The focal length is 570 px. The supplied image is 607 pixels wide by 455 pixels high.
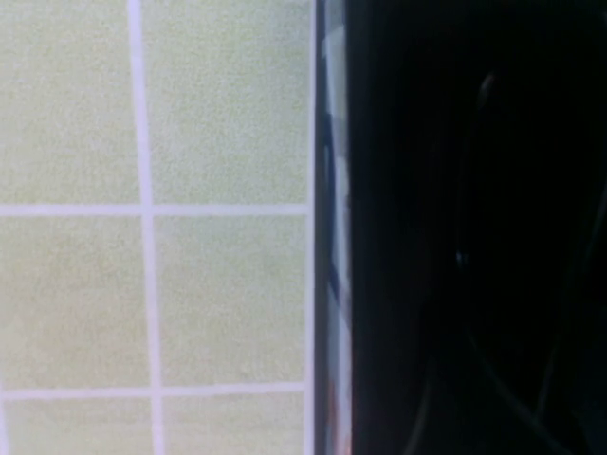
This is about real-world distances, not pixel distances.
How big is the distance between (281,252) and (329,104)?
0.122 ft

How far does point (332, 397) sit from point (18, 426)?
0.265 ft

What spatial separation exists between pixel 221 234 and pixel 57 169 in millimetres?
40

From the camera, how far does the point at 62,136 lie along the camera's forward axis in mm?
130

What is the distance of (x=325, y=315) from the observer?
146mm

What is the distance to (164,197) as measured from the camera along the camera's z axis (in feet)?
0.444

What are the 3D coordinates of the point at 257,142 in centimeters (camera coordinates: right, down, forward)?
(-1.0, -2.3, 13.4)

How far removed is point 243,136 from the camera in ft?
0.436

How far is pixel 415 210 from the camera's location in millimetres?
124

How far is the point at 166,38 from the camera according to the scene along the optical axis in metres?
0.126

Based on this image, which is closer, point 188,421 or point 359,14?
point 359,14

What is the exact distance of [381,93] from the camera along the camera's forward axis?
0.401 ft

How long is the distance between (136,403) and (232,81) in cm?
8.4

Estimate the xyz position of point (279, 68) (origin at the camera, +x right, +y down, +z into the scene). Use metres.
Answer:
(-0.005, -0.038, 0.130)

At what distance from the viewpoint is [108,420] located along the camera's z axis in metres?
0.149

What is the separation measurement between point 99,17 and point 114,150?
0.093 ft

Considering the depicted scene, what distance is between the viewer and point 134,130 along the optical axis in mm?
131

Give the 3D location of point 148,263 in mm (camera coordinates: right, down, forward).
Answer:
(-37, 6, 139)

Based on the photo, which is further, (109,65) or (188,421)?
(188,421)

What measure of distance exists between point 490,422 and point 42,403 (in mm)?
118

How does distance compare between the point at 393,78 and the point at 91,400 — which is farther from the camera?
the point at 91,400
